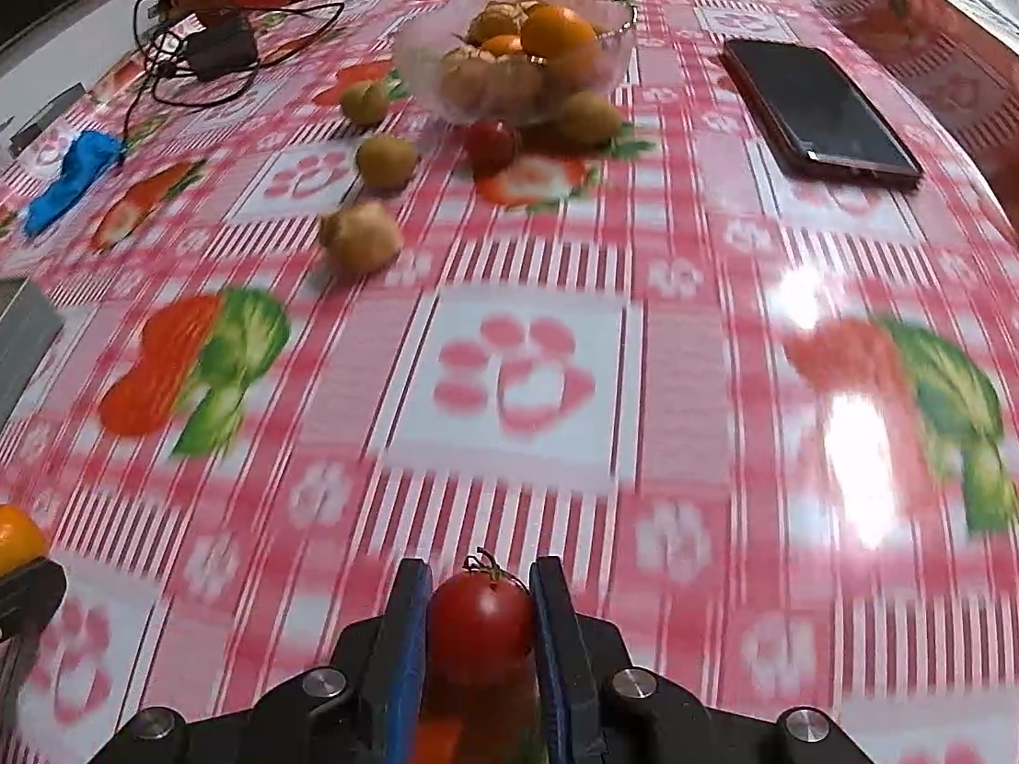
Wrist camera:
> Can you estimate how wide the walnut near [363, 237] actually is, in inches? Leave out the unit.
1.1
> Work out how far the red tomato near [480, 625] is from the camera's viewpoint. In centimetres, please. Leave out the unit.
10.3
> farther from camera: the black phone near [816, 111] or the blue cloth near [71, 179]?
blue cloth
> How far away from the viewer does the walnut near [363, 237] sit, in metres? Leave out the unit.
0.189
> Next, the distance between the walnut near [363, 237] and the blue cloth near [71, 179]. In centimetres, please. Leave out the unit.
34.6
